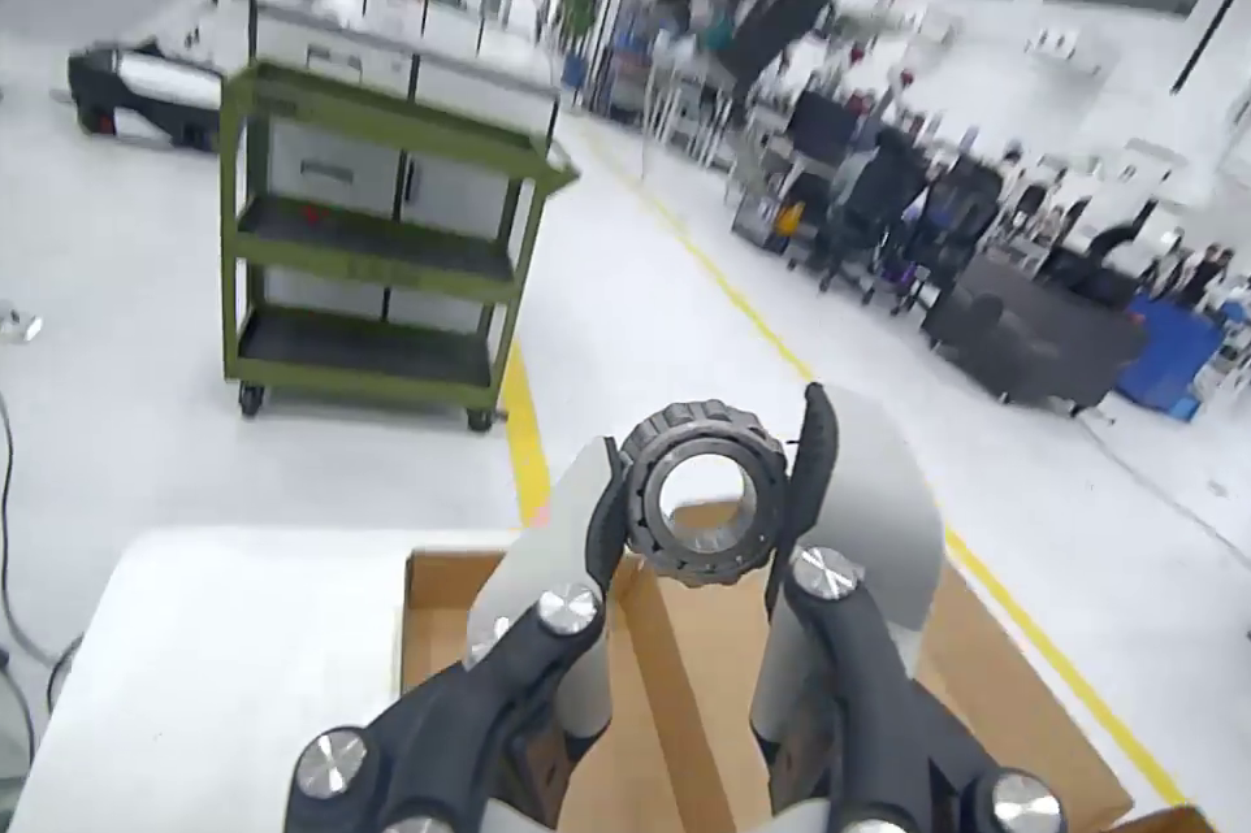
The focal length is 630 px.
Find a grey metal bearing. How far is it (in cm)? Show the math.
Location: (722, 552)
Edge pixels: (699, 402), (714, 582)
Size in pixels = √((714 − 699)² + (582 − 402)²) = 181 px
Real size ≈ 3.7 cm
Distance from the camera = focal length × real size / size in pixels = 630 × 3.7 / 181 = 12.9 cm
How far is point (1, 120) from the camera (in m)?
2.42
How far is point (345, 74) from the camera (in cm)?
142.4
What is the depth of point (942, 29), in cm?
606.1
